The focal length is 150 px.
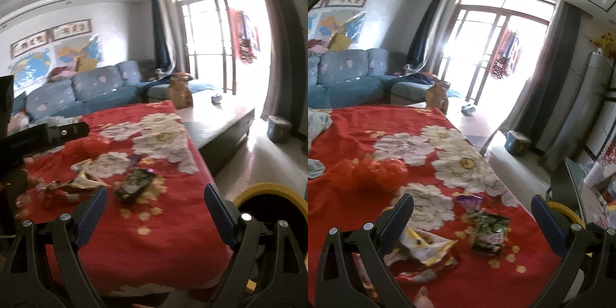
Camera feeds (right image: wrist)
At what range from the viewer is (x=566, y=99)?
149.9 centimetres

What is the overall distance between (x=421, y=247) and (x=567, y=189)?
106.9cm

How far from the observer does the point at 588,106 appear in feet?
3.845

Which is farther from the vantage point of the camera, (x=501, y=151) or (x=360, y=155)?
(x=501, y=151)

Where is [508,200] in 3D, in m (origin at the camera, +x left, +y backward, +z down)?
(-0.101, -0.298, 0.103)

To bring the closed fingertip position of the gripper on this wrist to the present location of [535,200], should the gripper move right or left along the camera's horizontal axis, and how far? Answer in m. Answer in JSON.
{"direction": "right", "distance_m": 0.045}

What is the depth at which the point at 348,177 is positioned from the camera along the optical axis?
0.613ft

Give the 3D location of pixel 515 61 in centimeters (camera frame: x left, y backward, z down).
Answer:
(-99.0, -223.3, -178.5)

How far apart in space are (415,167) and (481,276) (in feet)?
0.815

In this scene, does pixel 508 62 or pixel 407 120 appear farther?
pixel 508 62

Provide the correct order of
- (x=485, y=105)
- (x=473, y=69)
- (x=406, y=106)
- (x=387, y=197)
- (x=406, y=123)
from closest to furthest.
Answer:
(x=387, y=197), (x=406, y=123), (x=406, y=106), (x=473, y=69), (x=485, y=105)

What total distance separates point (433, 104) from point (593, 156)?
67.49 inches

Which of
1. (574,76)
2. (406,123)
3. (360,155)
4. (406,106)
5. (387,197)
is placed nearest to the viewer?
(387,197)

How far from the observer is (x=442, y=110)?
1051 millimetres

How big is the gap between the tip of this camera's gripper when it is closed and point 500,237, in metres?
0.123

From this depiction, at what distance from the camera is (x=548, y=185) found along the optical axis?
1.430 meters

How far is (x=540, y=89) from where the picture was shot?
1591mm

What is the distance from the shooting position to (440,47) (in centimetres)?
217.3

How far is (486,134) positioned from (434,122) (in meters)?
0.556

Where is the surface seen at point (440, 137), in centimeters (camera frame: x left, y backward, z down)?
(6.9, -45.1, -5.2)

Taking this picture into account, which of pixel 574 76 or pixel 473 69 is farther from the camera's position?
pixel 473 69

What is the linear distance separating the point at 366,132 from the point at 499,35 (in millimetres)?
2550

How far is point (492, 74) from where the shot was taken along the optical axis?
8.550 feet

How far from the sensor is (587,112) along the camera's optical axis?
3.961ft

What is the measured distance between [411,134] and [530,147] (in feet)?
6.460

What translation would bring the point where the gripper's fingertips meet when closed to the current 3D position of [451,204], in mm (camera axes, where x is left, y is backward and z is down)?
(29, -126, 56)

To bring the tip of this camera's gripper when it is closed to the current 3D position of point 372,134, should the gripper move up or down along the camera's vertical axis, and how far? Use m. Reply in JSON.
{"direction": "up", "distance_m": 0.091}
